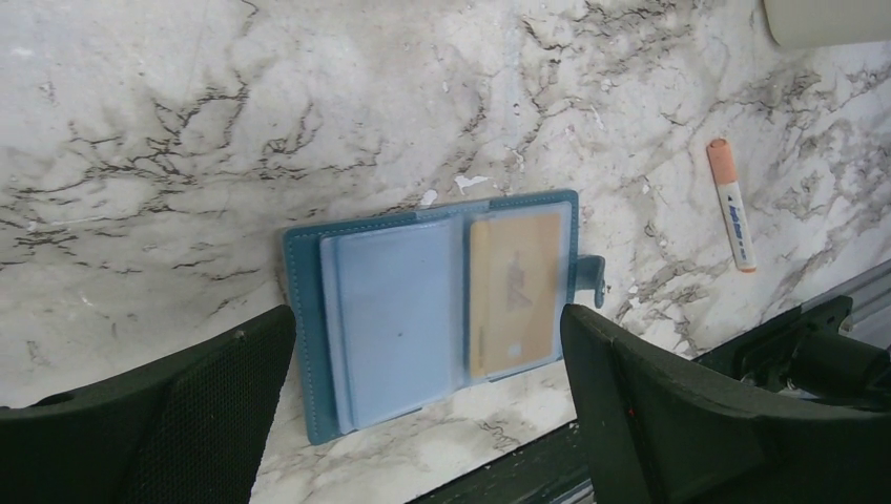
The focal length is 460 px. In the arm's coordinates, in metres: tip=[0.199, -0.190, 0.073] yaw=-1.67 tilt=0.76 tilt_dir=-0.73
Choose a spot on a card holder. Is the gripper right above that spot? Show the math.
Card holder: pixel (431, 289)
Going straight down, the gripper lands at: (370, 270)
Error right in the image ≈ 0.030 m
Error up in the image ≈ -0.014 m
Image right, in the arm's axes = (cos(yaw), sin(yaw)) = (cos(-1.67), sin(-1.67)) = (-0.099, -0.995)
Image up, in the arm's axes = (-sin(yaw), cos(yaw)) = (0.995, -0.099)
Move = error right × image right + error up × image up = 0.030 × (-0.099, -0.995) + (-0.014) × (0.995, -0.099) = (-0.017, -0.028) m
Goal = tip + move = (0.199, -0.190) + (-0.017, -0.028) = (0.182, -0.218) m
Length of the move = √((-0.017)² + (-0.028)²) = 0.033 m
Lined up (within 0.02 m)? 0.033 ≥ 0.02, so no
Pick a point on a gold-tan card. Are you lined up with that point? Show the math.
Gold-tan card: pixel (515, 242)
Going straight down, the gripper lands at: (370, 270)
Error right in the image ≈ 0.079 m
Error up in the image ≈ 0.003 m
Image right, in the arm's axes = (cos(yaw), sin(yaw)) = (cos(-1.67), sin(-1.67)) = (-0.099, -0.995)
Image up, in the arm's axes = (-sin(yaw), cos(yaw)) = (0.995, -0.099)
Move = error right × image right + error up × image up = 0.079 × (-0.099, -0.995) + 0.003 × (0.995, -0.099) = (-0.005, -0.079) m
Goal = tip + move = (0.199, -0.190) + (-0.005, -0.079) = (0.194, -0.269) m
Length of the move = √((-0.005)² + (-0.079)²) = 0.079 m
Lined up (within 0.02 m)? 0.079 ≥ 0.02, so no
